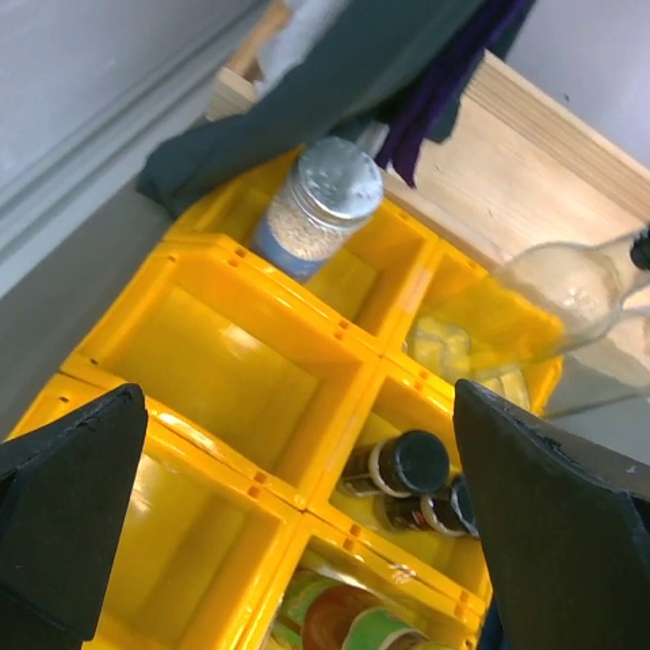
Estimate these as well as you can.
Q1. How wide does the white-top jar measure? Round it.
A1. around 5 centimeters

Q2. The black cap at 420,457 is how far from the white-top jar at 331,195? Round it.
A2. around 17 centimeters

Q3. What's the physical length of the white-top jar? Round it.
A3. around 10 centimeters

Q4. For this image, determine the depth of the white-top jar. Round it.
A4. around 31 centimeters

